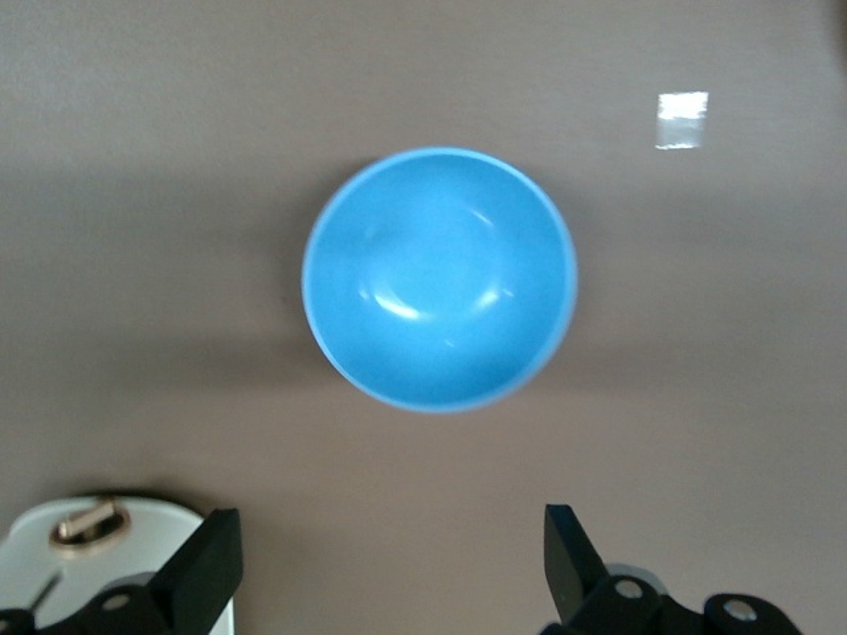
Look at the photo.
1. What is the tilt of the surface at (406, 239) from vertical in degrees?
About 76°
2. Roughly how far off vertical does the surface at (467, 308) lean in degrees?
About 73°
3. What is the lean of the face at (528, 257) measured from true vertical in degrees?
About 33°
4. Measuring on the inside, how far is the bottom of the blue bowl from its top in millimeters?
About 45 mm
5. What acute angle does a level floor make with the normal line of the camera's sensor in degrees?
About 72°
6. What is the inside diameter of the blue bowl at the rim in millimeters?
About 126 mm
